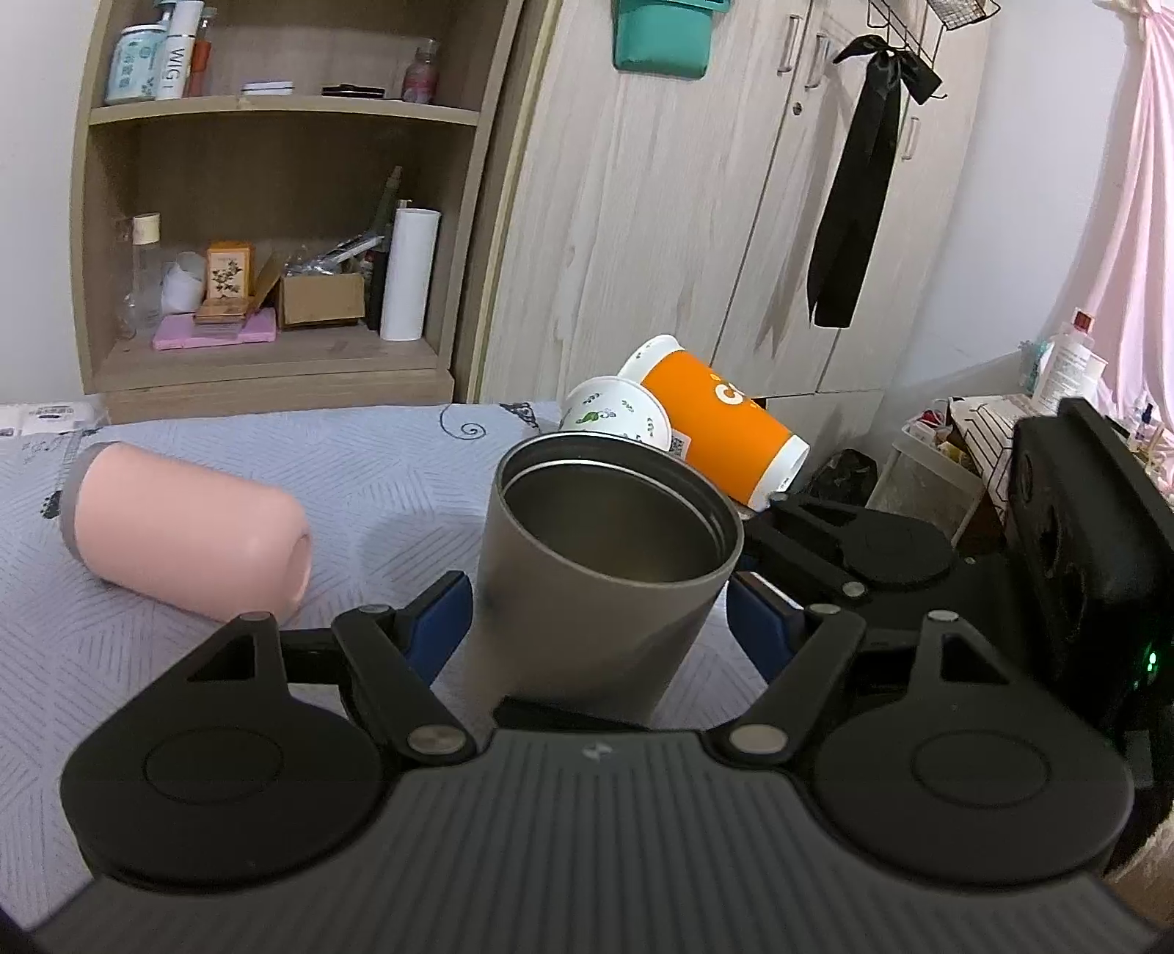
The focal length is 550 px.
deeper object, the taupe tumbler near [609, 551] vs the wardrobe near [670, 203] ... wardrobe
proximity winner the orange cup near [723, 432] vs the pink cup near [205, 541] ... pink cup
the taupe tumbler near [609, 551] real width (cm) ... 6.3
